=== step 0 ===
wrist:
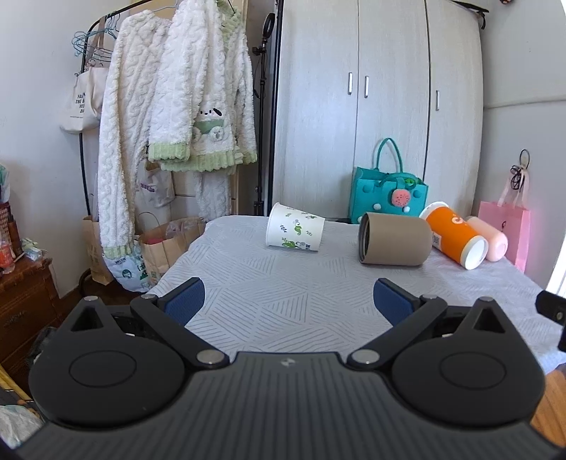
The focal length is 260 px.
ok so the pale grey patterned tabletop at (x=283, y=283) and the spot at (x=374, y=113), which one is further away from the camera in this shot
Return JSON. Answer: {"result": "spot at (x=374, y=113)"}
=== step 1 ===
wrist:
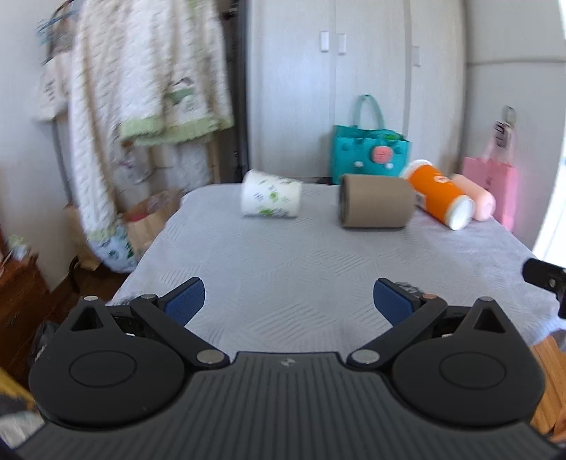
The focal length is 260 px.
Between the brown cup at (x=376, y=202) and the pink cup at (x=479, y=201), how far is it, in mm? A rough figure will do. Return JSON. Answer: {"result_mm": 233}
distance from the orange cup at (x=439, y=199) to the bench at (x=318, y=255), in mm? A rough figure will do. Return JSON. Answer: {"result_mm": 234}
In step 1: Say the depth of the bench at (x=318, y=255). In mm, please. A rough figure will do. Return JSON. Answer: {"result_mm": 312}
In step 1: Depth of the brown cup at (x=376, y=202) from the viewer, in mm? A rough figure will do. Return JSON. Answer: {"result_mm": 339}
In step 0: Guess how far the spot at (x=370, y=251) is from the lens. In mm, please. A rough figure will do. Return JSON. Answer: {"result_mm": 347}
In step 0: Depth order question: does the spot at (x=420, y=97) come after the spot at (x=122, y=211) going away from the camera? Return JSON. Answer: {"result": true}
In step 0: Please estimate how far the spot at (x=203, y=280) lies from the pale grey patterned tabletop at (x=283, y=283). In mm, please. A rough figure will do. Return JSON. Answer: {"result_mm": 98}
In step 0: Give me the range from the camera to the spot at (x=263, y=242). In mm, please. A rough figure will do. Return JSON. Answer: {"result_mm": 424}
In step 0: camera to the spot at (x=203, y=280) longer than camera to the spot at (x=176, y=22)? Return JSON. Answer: {"result": false}
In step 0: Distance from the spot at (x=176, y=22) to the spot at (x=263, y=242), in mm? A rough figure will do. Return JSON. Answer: {"result_mm": 674}
